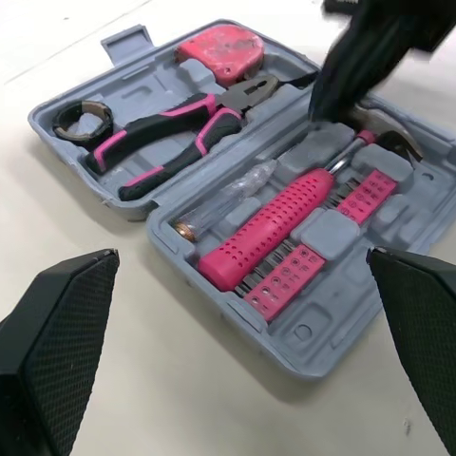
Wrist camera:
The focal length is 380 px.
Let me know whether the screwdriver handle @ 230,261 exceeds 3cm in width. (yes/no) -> no
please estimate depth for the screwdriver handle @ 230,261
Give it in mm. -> About 187mm.
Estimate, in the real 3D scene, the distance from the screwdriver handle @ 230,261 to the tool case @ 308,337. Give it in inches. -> The distance is about 2.1in.
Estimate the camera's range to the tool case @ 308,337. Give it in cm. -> 17.8cm from the camera.
